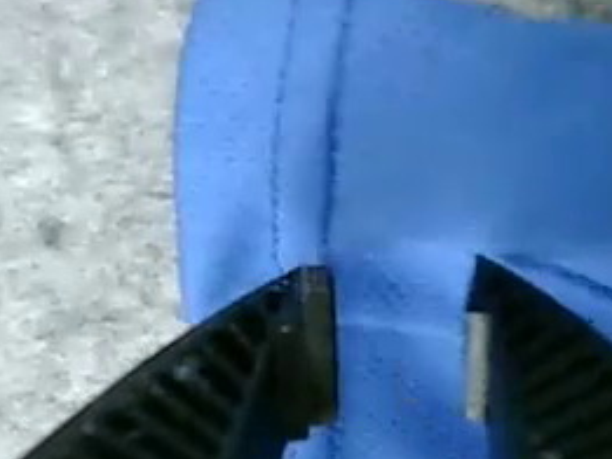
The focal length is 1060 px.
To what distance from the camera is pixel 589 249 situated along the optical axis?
0.128 metres

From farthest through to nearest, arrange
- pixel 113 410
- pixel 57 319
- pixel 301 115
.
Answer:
pixel 57 319
pixel 301 115
pixel 113 410

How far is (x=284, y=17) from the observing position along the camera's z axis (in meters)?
0.123

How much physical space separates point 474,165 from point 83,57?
0.049 metres

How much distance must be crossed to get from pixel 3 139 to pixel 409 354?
0.058 meters

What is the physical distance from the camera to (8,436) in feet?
0.542

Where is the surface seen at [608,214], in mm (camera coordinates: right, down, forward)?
(36, -2, 126)

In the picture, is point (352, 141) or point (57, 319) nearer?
point (352, 141)

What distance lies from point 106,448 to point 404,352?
0.162 feet

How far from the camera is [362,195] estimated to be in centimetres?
12.9

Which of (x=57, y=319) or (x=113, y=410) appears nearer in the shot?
(x=113, y=410)

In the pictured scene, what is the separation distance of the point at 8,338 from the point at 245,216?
0.043 m

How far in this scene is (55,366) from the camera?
156 mm

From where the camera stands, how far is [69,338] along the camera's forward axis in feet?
0.501

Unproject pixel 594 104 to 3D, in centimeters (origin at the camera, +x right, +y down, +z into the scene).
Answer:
(3.3, -1.4, 12.1)

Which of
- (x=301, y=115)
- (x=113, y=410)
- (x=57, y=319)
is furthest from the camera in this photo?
(x=57, y=319)

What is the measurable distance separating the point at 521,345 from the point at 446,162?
25mm

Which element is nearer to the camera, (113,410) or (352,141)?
(113,410)

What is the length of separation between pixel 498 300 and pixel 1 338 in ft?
0.236

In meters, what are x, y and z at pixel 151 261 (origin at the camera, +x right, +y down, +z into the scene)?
(-0.021, 0.004, 0.145)

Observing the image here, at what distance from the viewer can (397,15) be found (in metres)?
0.121

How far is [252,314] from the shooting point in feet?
0.400

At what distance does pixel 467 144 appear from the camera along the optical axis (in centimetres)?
12.5
